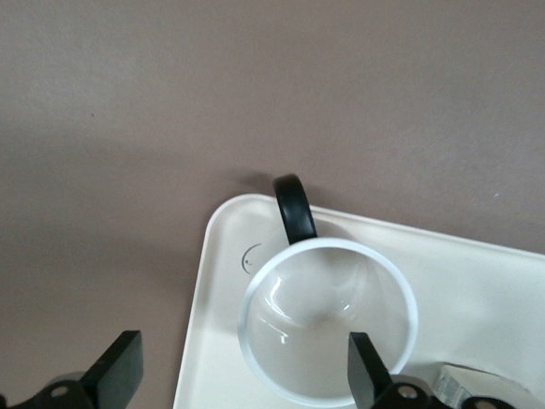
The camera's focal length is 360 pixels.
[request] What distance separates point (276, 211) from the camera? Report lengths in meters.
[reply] About 0.266m.
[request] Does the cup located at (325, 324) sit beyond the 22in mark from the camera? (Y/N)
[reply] N.
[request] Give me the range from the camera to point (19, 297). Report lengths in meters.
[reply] About 0.274m.
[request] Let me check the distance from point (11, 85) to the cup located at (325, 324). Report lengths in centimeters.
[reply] About 28.8cm.
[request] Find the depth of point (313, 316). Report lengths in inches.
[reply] About 10.9in.
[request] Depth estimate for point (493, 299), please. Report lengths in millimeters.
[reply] About 280mm.
